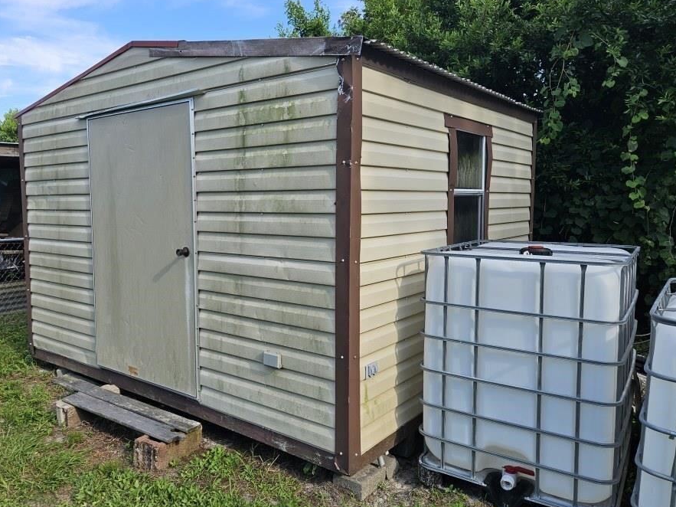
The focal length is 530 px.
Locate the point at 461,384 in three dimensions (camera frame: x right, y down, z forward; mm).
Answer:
(689, 731, 3006)

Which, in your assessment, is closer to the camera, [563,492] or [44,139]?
[563,492]

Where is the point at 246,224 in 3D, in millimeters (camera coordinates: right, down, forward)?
(-577, -186, 3349)

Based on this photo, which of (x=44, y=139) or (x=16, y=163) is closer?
(x=44, y=139)

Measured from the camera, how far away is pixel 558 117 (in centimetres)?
582

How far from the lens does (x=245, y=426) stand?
3485 millimetres

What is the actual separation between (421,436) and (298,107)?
234 cm

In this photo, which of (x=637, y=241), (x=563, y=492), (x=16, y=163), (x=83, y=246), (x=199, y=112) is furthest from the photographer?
(x=16, y=163)

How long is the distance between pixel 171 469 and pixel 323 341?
1.33m

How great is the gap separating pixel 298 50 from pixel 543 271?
5.86 ft

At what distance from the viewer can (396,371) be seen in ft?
11.0

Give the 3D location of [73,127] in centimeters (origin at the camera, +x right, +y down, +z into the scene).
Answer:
(-228, -108, 451)

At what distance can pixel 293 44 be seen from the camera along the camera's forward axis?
300cm

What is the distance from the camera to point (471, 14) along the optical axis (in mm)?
7308

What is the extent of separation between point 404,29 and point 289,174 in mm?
6210

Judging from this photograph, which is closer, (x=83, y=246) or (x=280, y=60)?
(x=280, y=60)

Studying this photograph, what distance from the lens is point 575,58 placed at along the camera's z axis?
6503mm

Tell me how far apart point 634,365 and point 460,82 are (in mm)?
2306

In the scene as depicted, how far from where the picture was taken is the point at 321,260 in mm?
3005

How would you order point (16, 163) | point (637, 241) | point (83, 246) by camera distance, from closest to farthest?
point (83, 246), point (637, 241), point (16, 163)

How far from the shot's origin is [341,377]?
9.74ft

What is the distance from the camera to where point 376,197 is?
10.1ft

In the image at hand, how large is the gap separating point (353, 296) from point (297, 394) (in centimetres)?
75
